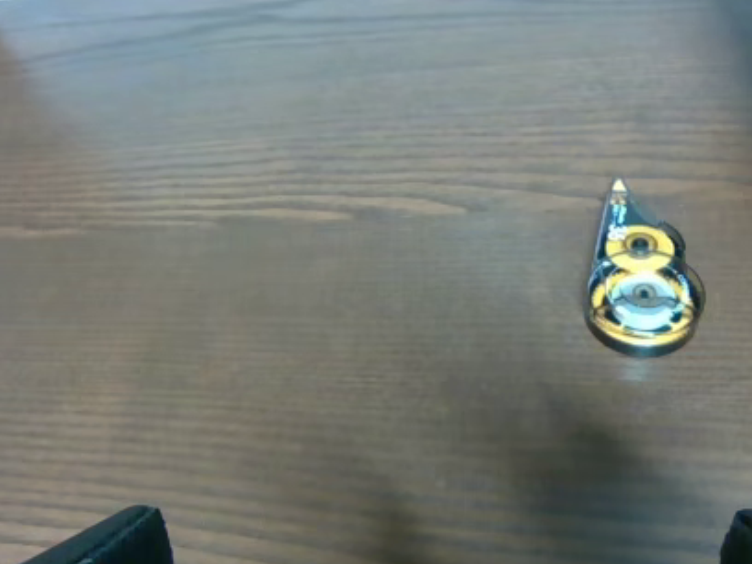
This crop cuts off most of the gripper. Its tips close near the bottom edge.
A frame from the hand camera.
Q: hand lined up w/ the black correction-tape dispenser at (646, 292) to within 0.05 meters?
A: no
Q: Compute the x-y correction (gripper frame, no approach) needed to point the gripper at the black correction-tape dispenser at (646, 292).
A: right by 3.3 inches, down by 0.9 inches
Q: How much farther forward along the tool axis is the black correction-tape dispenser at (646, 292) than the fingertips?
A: 6.2 inches
